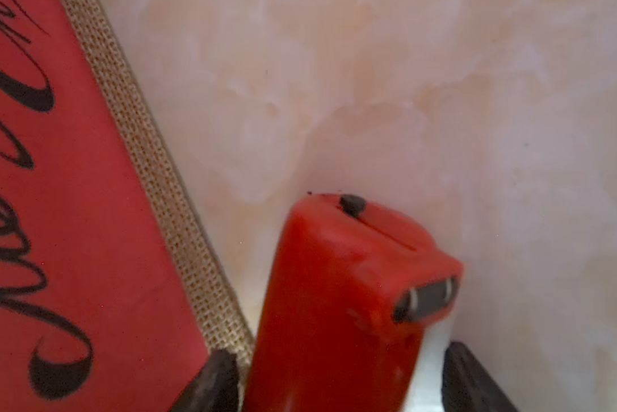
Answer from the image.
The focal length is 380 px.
In the image from the wrist camera, what shift lines the gripper up on the small red flashlight? -> Roughly 0.0 inches to the left and 1.1 inches up.
Please tell me the depth of the small red flashlight as seen from the camera. -> 2.9 inches from the camera.
